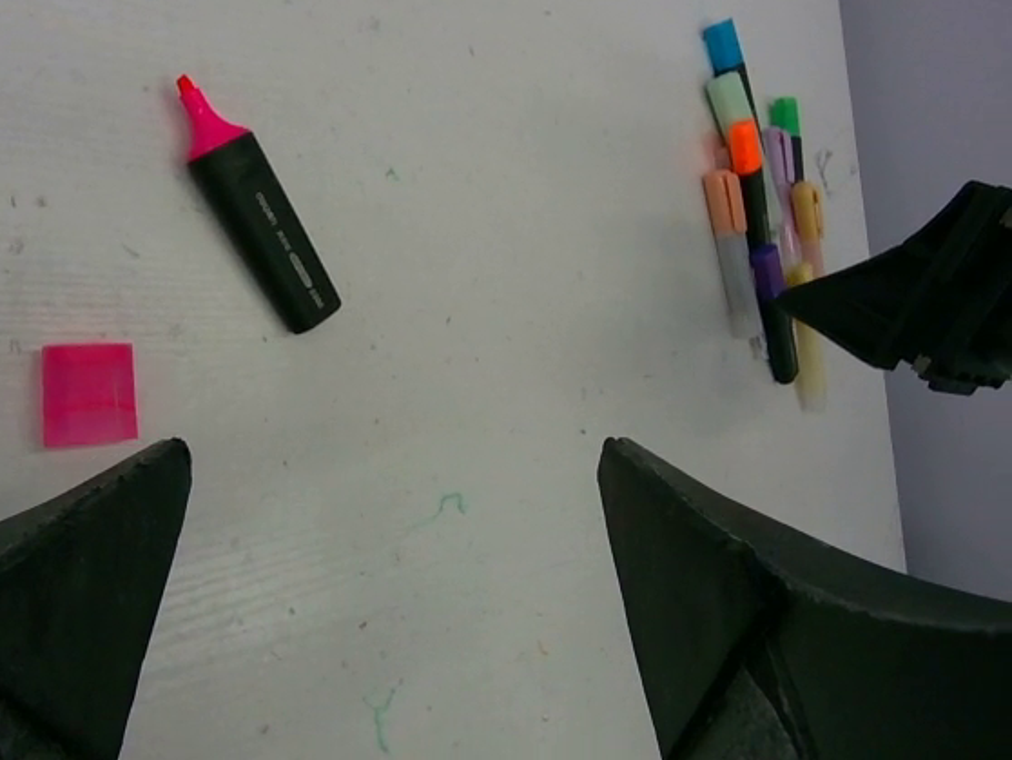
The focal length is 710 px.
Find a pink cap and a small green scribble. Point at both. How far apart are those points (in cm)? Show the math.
Pink cap: at (87, 378), depth ≈ 21.1 cm
Small green scribble: at (378, 710), depth ≈ 28.0 cm
Difference in the image plane ≈ 15.9 cm
Depth difference = 28.0 - 21.1 = 6.9 cm
Straight-line distance = √(difference in the image plane² + depth difference²) = √(15.9² + 6.9²) = 17.3 cm
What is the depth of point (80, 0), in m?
0.23
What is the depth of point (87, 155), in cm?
23.0
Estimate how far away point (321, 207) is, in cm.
28.6
